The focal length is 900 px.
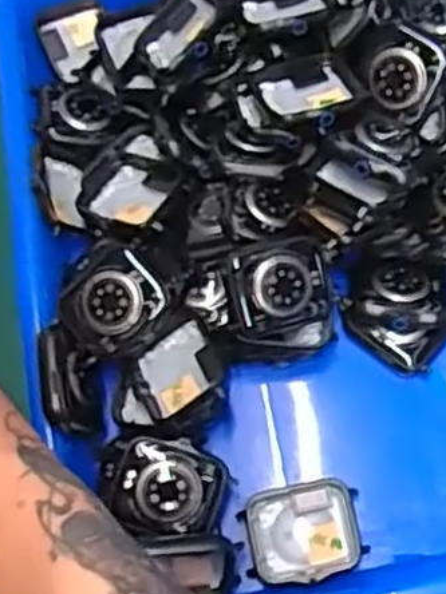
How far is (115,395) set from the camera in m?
0.376

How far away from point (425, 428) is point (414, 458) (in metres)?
0.014

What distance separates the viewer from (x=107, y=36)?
0.438m

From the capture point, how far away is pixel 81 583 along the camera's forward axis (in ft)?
0.848

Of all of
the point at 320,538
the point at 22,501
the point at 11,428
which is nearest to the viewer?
the point at 22,501

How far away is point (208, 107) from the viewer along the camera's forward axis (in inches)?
16.20

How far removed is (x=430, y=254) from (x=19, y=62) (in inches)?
8.55

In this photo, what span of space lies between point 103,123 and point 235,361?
0.419ft

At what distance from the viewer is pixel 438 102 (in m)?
0.380

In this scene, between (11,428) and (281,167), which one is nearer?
(11,428)

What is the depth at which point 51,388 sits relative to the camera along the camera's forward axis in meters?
0.355

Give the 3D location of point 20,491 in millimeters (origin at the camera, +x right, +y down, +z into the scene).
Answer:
(-63, 61, 285)

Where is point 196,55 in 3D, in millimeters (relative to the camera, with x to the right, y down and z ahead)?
(-11, -106, 405)

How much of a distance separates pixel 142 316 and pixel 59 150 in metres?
0.100

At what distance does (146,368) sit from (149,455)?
0.143ft

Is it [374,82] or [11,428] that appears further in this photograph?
[374,82]

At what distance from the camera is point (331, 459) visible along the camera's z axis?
378 millimetres

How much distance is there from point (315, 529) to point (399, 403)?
0.066 meters

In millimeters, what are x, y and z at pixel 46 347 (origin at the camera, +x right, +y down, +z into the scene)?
(-70, 20, 367)

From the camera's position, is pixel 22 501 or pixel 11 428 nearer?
pixel 22 501

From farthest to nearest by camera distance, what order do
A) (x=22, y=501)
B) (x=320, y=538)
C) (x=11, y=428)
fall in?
(x=320, y=538)
(x=11, y=428)
(x=22, y=501)

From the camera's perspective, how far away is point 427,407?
380 mm

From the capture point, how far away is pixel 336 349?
390 millimetres
